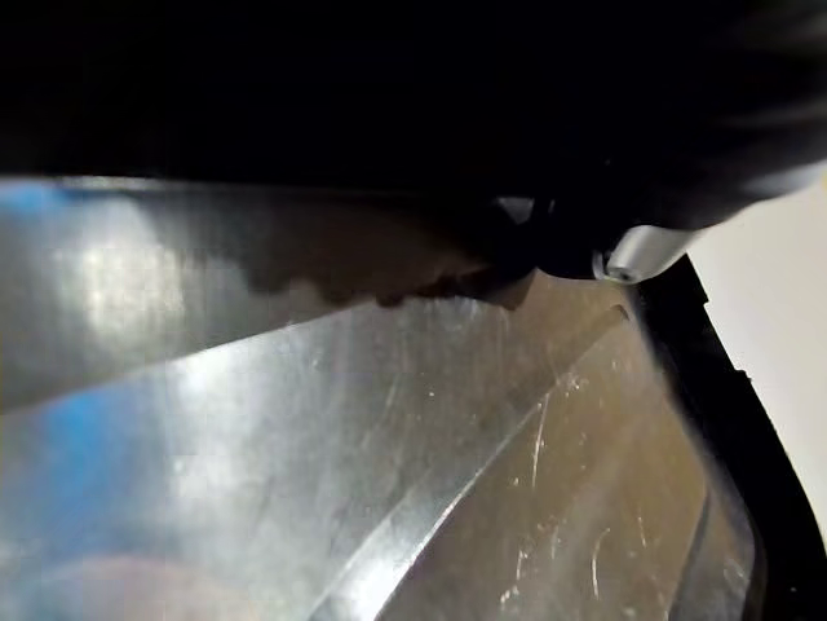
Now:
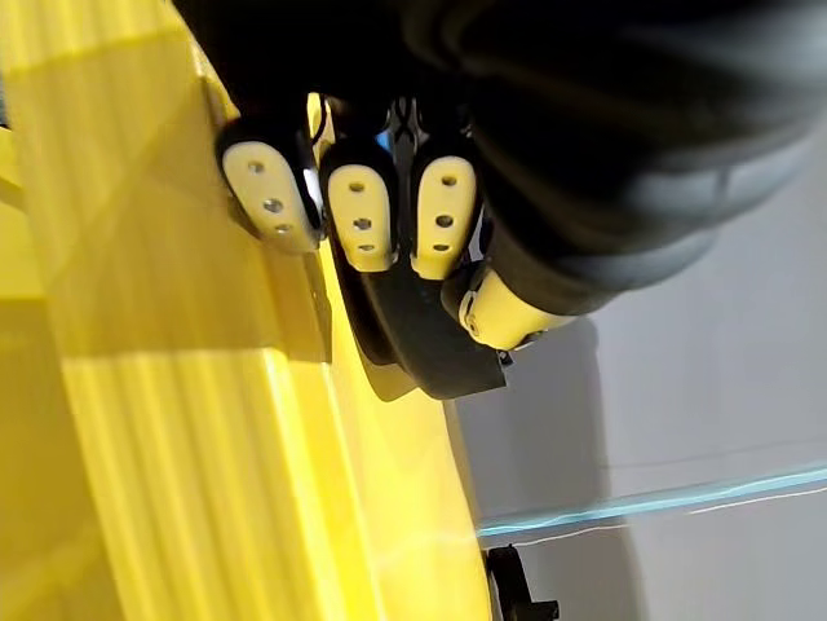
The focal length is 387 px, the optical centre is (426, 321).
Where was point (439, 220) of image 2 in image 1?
moved
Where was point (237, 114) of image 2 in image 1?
moved
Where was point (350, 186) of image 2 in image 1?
moved
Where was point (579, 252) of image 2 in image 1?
on the gripper
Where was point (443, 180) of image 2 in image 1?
moved
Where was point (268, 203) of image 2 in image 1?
moved
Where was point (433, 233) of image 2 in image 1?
moved
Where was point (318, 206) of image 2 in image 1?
moved
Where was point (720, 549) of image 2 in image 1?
out of view
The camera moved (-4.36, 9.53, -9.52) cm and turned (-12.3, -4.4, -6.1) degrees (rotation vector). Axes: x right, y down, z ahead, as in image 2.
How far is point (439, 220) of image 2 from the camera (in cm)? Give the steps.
Match in image 1: it moved, so can't triangulate
Estimated depth ≈ 9.1 cm
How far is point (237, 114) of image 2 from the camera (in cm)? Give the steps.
Match in image 1: it moved, so can't triangulate
Estimated depth ≈ 8.2 cm
